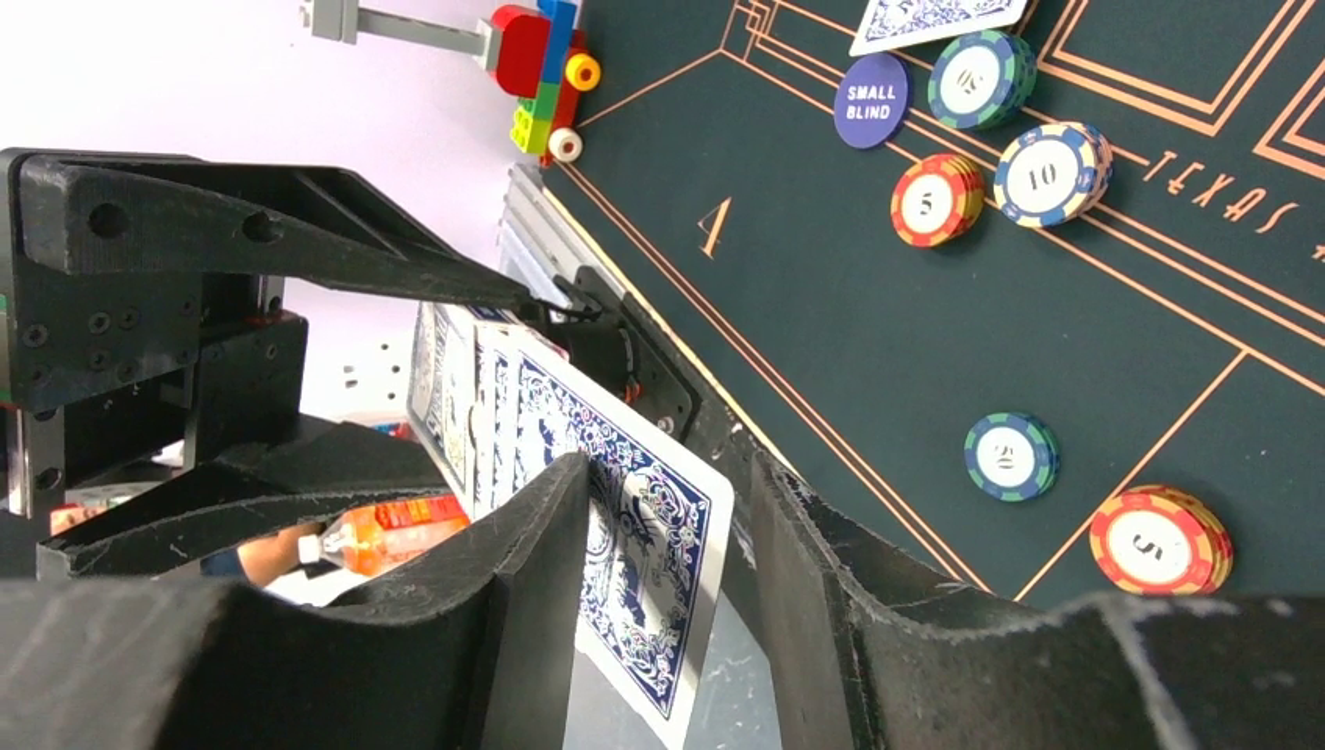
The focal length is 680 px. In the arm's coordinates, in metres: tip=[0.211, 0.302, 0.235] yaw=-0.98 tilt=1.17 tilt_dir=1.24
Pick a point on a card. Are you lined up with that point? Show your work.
Card: at (885, 35)
Where the gripper would land, going straight down: (666, 504)
Gap right in the image ≈ -0.083 m (measured parallel to the ground, though from here the point appears right of the landing spot)
Gap up in the image ≈ 0.196 m
Image right, in the arm's axes = (cos(yaw), sin(yaw)) = (cos(-0.98), sin(-0.98)) = (0.557, -0.830)
Image up, in the arm's axes = (-sin(yaw), cos(yaw)) = (0.830, 0.557)
Move = gap right · image right + gap up · image up = -0.083 · (0.557, -0.830) + 0.196 · (0.830, 0.557) = (0.116, 0.178) m
New position = tip + move = (0.211, 0.302) + (0.116, 0.178) = (0.327, 0.480) m
Distance to move = √(0.116² + 0.178²) = 0.212 m
Lined up (within 0.02 m)? 0.212 ≥ 0.02, so no
